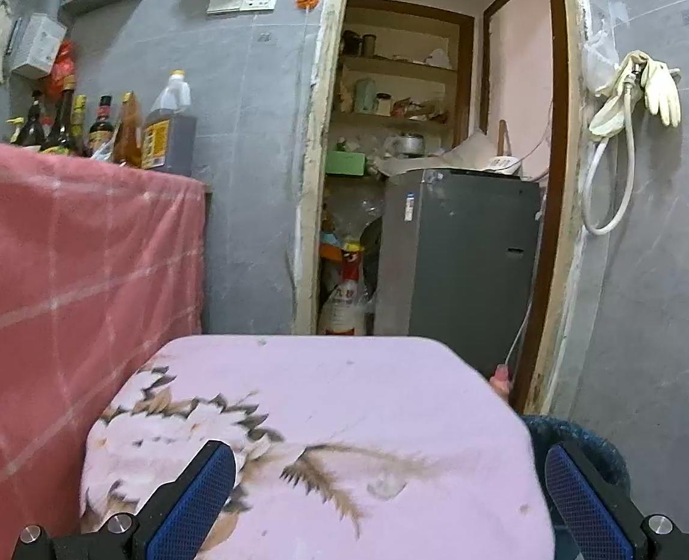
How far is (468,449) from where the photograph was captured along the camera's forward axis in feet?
0.956

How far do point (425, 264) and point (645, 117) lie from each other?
867 millimetres

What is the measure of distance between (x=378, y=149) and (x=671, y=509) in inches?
81.51

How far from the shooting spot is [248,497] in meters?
0.233

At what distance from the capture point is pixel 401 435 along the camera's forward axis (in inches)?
12.21

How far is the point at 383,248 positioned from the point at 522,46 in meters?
1.237

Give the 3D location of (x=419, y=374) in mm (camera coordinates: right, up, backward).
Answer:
(96, -120, -455)

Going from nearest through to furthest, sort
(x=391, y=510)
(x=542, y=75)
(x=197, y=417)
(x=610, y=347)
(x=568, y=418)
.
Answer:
(x=391, y=510) → (x=197, y=417) → (x=610, y=347) → (x=568, y=418) → (x=542, y=75)

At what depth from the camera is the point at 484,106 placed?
1.802 m

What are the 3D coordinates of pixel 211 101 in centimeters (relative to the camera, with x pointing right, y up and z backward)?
(-31.3, 42.2, -74.9)

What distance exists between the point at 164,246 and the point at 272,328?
1.289 feet

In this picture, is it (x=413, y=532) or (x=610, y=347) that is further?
(x=610, y=347)

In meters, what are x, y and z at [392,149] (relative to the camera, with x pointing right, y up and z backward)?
(0.255, 0.761, -2.032)

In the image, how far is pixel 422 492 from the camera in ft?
0.800

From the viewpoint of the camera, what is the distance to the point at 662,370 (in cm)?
61.0

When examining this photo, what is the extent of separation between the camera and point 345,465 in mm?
267

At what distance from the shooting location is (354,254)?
181.9 centimetres

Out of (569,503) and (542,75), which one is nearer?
(569,503)

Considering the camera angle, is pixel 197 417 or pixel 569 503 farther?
pixel 197 417

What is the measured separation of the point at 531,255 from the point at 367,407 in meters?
1.159

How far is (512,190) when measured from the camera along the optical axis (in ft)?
4.019

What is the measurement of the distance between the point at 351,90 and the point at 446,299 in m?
1.413

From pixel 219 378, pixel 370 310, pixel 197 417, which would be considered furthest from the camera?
pixel 370 310
